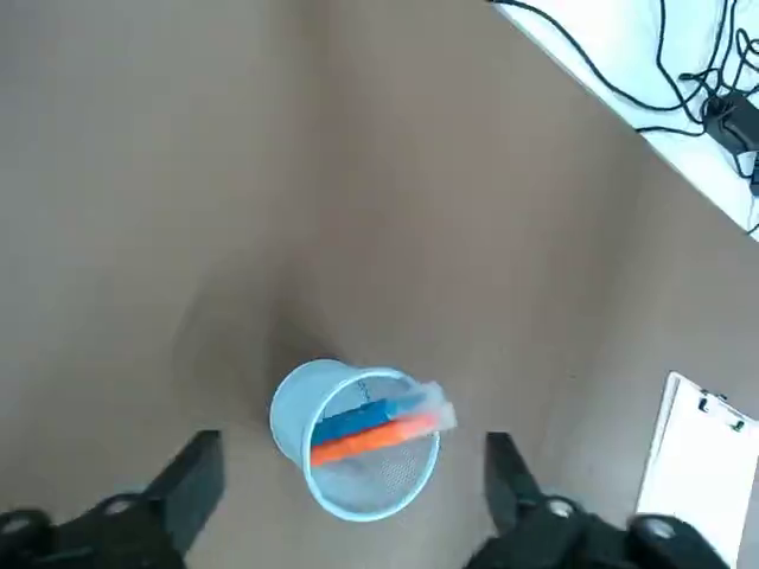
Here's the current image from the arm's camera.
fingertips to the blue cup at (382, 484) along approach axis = 14.3 centimeters.
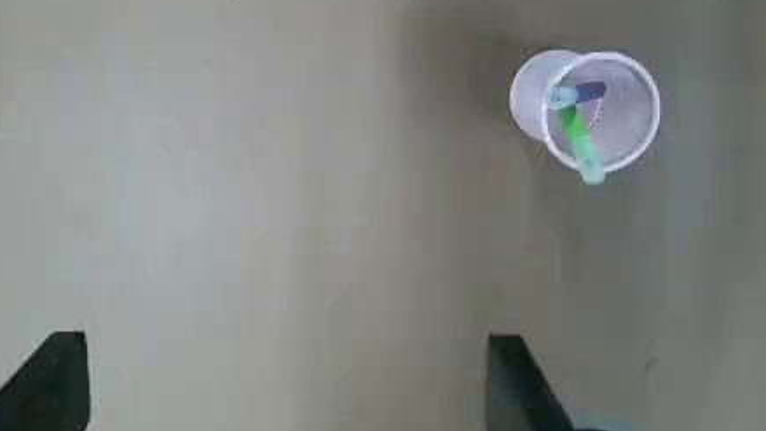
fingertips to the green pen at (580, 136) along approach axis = 36.4 centimeters.
